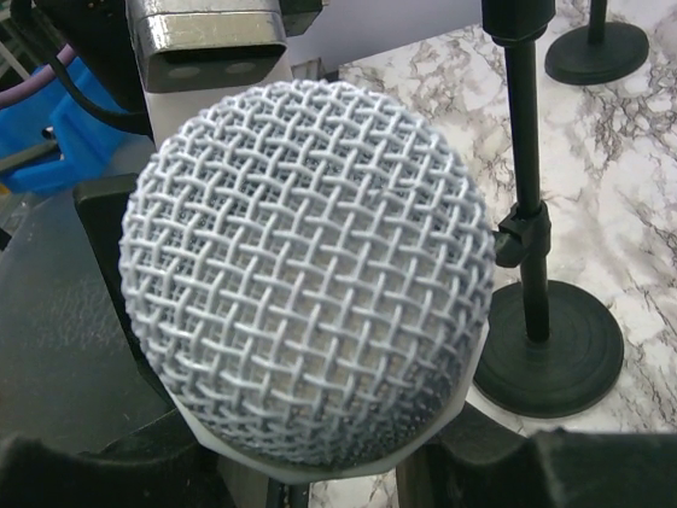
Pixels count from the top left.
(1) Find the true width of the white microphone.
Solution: Approx. 2.1 in.
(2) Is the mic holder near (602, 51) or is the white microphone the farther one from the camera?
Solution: The mic holder.
